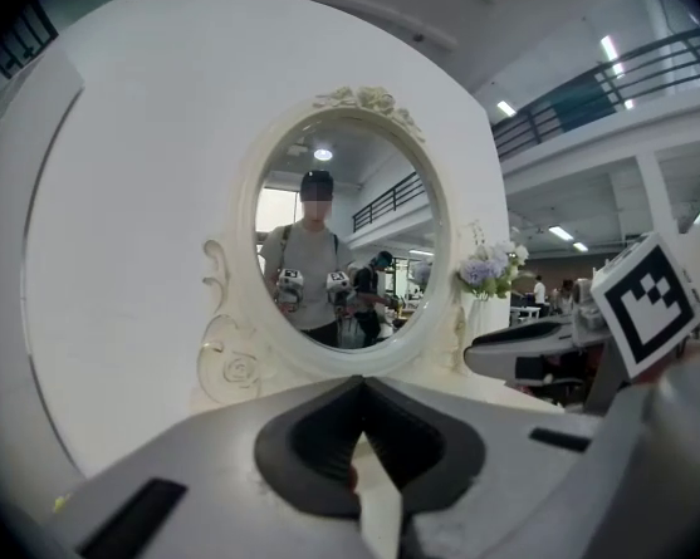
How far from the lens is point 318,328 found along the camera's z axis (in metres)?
0.37

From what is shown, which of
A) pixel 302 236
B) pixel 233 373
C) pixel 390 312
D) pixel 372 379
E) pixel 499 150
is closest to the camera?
pixel 372 379

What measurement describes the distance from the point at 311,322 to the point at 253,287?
0.423 ft

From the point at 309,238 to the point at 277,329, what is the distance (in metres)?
0.19

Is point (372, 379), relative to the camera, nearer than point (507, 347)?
Yes

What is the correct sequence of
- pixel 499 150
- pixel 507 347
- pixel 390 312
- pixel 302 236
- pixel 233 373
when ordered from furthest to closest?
pixel 499 150 > pixel 390 312 > pixel 302 236 > pixel 233 373 > pixel 507 347

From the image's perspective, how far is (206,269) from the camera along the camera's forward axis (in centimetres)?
28.2

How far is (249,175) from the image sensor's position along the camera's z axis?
29.9 centimetres

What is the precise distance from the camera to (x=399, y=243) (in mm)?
449

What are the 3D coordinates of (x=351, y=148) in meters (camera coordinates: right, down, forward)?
(-0.001, -0.314, 0.405)

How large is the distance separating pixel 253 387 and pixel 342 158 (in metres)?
0.51

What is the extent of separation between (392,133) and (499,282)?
1.564 feet

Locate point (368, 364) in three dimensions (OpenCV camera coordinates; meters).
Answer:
(0.038, 0.178, 0.372)

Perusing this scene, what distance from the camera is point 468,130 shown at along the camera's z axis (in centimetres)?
54.4

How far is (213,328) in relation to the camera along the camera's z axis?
28.7 centimetres

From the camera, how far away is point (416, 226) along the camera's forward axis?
46.6 cm

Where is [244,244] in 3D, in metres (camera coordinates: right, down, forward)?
(-0.178, -0.059, 0.299)

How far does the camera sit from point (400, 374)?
16.16 inches

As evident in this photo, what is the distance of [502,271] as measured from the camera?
354 millimetres

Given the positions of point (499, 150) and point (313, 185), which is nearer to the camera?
point (313, 185)

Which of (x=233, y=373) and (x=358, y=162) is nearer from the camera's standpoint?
(x=233, y=373)

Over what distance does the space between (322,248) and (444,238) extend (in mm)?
327

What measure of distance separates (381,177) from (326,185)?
0.475 feet
